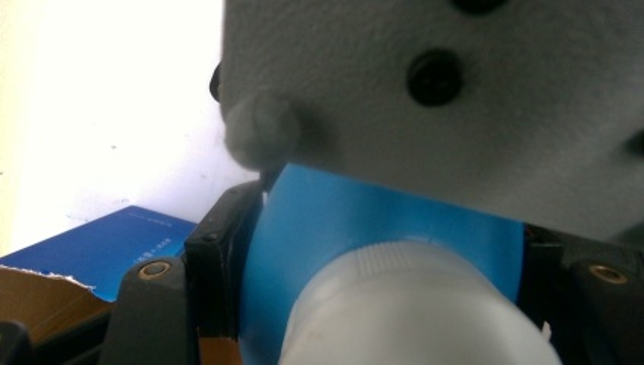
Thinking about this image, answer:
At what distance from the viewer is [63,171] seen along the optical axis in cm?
36.4

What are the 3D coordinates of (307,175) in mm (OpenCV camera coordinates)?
(-3, -2, 74)

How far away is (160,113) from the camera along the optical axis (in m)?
0.350

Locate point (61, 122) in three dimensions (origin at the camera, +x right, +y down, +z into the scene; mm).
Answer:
(-282, -66, 353)

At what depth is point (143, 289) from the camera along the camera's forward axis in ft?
0.213

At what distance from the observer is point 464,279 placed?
0.054 metres

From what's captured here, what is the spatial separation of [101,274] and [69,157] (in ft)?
0.657

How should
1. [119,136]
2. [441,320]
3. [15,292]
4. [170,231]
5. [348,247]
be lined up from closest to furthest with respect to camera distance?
[441,320], [348,247], [15,292], [170,231], [119,136]

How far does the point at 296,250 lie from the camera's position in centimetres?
7.1

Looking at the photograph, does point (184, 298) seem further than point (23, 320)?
No

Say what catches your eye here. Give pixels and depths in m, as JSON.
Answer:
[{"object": "white cap", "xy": [413, 304], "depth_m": 0.048}, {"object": "bottle", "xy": [365, 221], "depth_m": 0.068}]

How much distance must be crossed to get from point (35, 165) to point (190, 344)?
433 millimetres

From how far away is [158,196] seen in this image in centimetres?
36.9

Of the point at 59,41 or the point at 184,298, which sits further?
the point at 59,41

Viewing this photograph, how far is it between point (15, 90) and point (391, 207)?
1.479 ft

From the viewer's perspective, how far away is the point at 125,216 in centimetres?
33.7

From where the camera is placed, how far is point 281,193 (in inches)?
3.07

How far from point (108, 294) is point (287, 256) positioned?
0.204 meters
